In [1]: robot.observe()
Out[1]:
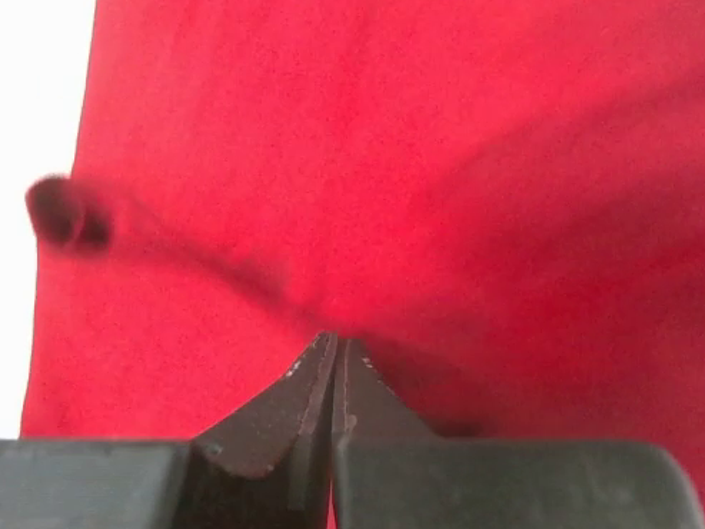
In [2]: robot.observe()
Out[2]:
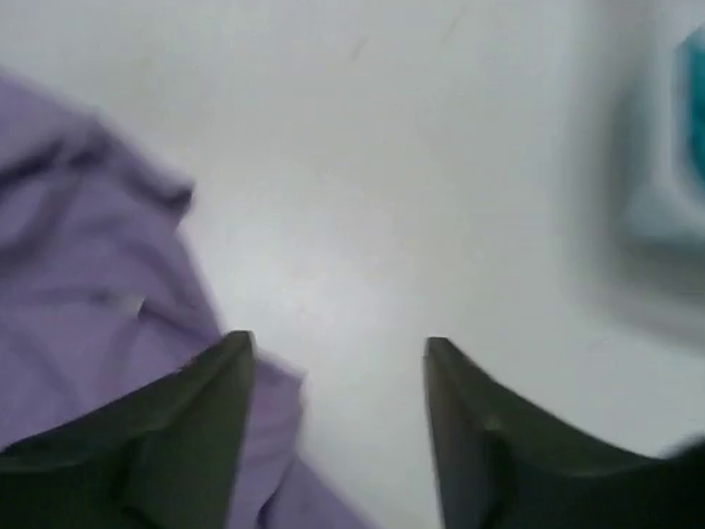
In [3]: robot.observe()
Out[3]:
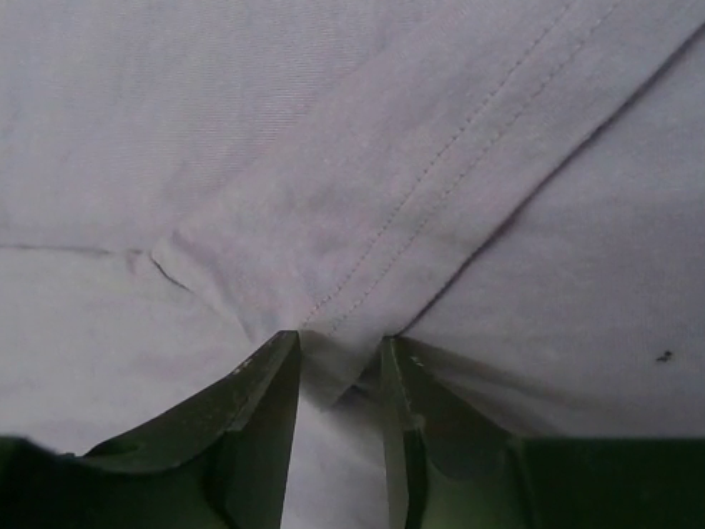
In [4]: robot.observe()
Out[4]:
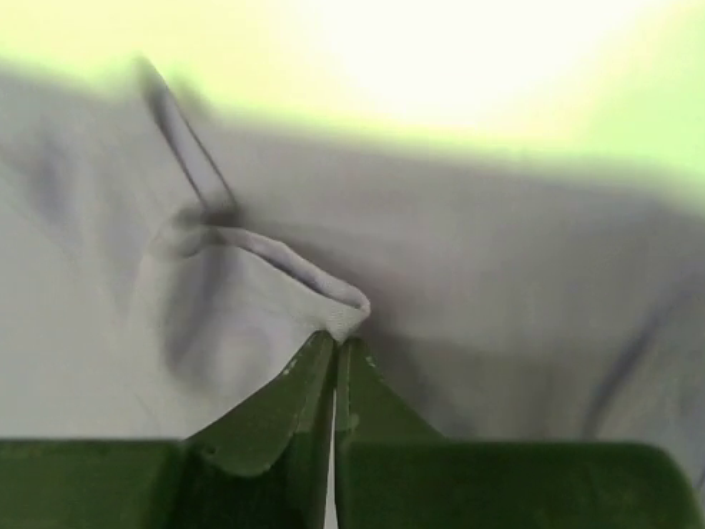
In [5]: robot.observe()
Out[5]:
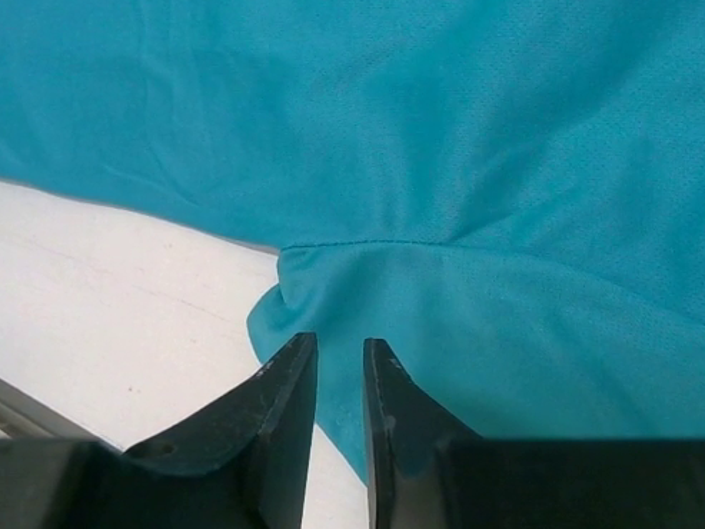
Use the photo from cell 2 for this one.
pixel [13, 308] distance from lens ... 313 mm.
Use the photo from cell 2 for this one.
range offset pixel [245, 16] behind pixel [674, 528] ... 376 mm.
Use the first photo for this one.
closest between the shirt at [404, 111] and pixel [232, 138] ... The shirt at [404, 111].
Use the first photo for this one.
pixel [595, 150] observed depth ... 153 mm.
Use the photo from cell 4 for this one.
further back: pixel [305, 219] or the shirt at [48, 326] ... The shirt at [48, 326].
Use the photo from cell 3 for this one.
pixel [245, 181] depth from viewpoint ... 163 mm.
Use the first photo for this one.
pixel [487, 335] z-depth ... 174 mm.
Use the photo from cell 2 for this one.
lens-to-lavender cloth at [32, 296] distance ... 310 mm.
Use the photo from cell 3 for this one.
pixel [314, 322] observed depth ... 155 mm.
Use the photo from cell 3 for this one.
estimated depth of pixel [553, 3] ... 108 mm.
